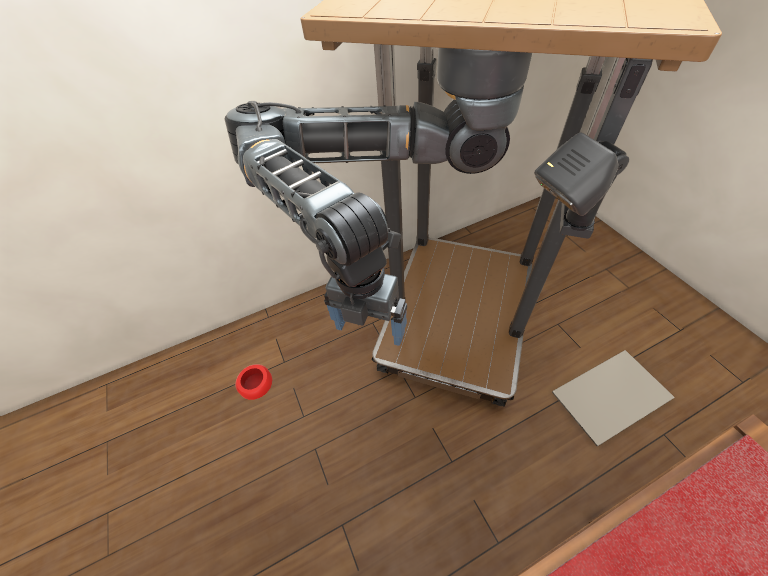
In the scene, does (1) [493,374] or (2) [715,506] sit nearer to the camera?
(2) [715,506]

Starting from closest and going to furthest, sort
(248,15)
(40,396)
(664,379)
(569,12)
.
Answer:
1. (569,12)
2. (248,15)
3. (664,379)
4. (40,396)

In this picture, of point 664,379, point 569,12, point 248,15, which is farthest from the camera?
point 664,379

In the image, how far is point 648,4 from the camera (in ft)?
1.712

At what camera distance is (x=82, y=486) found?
1405 millimetres

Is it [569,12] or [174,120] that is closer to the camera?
[569,12]

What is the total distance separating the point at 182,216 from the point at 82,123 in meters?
0.387

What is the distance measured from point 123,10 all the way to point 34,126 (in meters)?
0.393

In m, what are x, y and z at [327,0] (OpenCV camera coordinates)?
(-0.098, -0.498, 0.639)

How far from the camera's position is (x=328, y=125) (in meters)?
0.662

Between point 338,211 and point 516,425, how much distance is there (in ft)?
4.361

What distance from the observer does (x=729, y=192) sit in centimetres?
150.0

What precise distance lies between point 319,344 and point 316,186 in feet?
4.344

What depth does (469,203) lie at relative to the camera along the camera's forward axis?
202.0cm

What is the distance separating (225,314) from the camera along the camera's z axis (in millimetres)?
1779

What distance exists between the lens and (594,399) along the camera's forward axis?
1474 mm

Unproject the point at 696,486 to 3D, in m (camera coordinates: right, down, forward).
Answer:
(0.561, 0.357, 0.663)

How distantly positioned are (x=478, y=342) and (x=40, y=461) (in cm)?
182.3

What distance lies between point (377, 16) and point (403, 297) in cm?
113.5

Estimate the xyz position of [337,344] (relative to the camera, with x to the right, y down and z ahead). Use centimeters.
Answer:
(-21.7, 26.3, 171.9)

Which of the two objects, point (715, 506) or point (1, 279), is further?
point (1, 279)

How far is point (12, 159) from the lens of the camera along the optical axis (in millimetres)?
1013

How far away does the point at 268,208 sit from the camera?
147.9 cm
